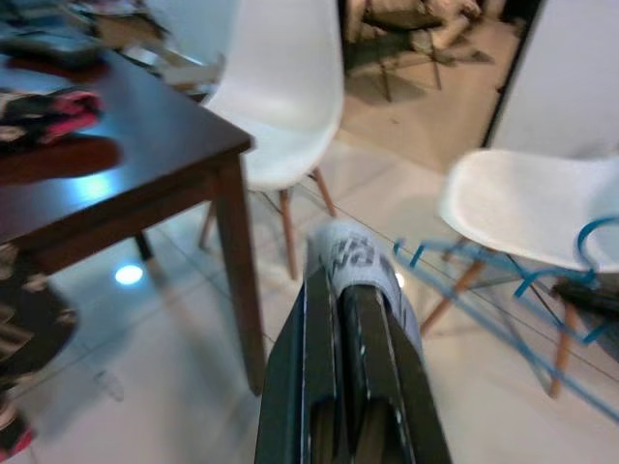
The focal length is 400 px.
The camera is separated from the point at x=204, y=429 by 893 millimeters.
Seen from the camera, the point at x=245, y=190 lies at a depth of 559 millimeters.
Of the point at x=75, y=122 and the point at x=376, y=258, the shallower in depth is the point at x=376, y=258.
